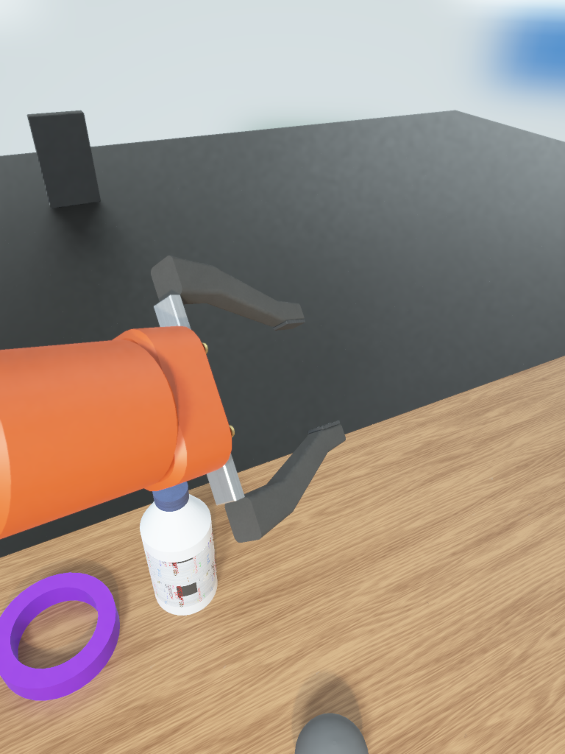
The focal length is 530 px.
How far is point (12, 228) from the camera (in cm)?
287.7
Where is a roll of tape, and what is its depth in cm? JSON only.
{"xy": [77, 666], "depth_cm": 45.8}
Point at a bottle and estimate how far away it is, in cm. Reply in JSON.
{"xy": [179, 550], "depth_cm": 45.8}
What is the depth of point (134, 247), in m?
2.712
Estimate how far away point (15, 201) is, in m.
3.206
